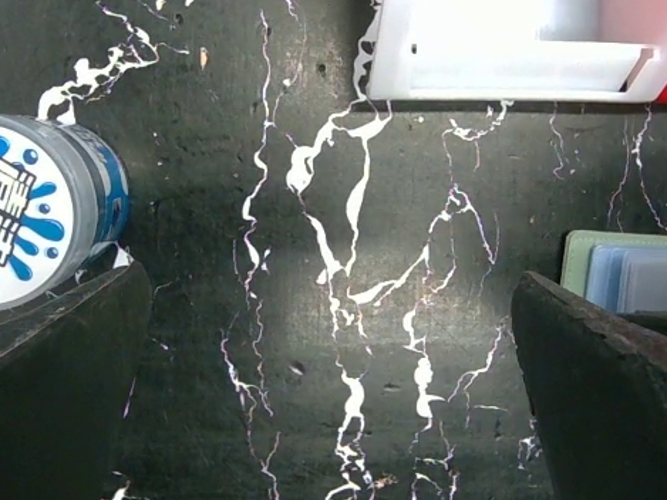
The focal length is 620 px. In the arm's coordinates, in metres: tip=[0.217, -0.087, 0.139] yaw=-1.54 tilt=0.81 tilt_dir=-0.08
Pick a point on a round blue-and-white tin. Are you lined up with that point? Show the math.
Round blue-and-white tin: at (2, 193)
Spot straight below the gripper: (298, 225)
Error right in the picture ~ -0.097 m
Error up in the picture ~ 0.018 m
Picture right, in the arm's axes = (cos(yaw), sin(yaw)) = (cos(-1.54), sin(-1.54)) = (0.031, -1.000)
Picture up, in the arm's axes = (-sin(yaw), cos(yaw)) = (1.000, 0.031)
Move = error right * picture right + error up * picture up = -0.097 * (0.031, -1.000) + 0.018 * (1.000, 0.031) = (0.015, 0.098) m
Goal = tip + move = (0.217, -0.087) + (0.015, 0.098) = (0.232, 0.011) m
Distance to move = sqrt(0.015**2 + 0.098**2) = 0.099 m
Lined up (within 0.02 m)? 0.099 >= 0.02, so no
